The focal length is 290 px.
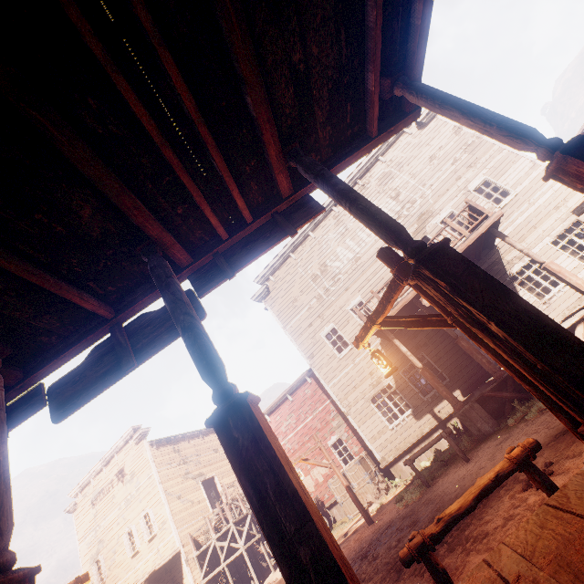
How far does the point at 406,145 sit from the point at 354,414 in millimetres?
14343

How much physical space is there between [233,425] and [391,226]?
2066 millimetres

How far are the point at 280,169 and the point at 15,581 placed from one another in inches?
165

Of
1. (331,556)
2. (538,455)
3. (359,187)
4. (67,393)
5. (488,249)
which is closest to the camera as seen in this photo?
(331,556)

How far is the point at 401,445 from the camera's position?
12.7 metres

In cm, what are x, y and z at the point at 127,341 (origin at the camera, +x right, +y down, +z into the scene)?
(-196, 59, 347)

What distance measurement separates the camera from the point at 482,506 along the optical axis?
5.25 meters

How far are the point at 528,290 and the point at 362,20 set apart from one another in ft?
42.5

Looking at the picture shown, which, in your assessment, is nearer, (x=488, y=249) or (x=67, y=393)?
(x=67, y=393)

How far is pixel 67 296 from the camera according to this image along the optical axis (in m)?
3.05

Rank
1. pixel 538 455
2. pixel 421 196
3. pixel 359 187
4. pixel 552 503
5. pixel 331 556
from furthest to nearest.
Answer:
pixel 359 187 → pixel 421 196 → pixel 538 455 → pixel 552 503 → pixel 331 556

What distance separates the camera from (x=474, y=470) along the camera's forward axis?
7227 mm

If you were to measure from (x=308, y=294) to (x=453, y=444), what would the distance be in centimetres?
998

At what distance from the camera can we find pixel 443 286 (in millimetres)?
2217

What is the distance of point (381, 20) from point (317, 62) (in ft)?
2.40

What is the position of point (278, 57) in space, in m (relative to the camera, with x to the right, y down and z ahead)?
(-0.13, -2.24, 2.80)

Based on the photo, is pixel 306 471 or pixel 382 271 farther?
pixel 306 471

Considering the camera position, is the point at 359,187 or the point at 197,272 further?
the point at 359,187

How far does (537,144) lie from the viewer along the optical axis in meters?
2.71

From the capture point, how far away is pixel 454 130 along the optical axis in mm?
14789

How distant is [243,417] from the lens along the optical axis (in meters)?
2.07

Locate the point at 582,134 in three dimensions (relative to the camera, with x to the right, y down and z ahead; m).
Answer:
(2.46, -1.33, 2.47)

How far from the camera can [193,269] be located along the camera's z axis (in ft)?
12.3
